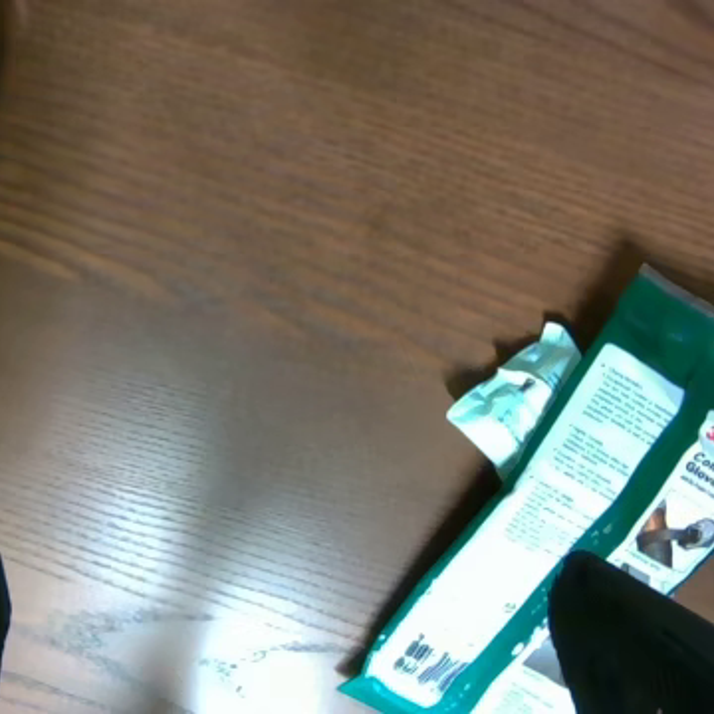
<question>Given the gripper's current pointing direction, how far ahead of the fingertips is the package at column 496, row 413?</question>
<answer>Approx. 23.6 cm</answer>
<question>What lateral offset do the fingertips have to make up to be aligned with the package at column 496, row 413?</question>
<answer>12.5 cm right</answer>
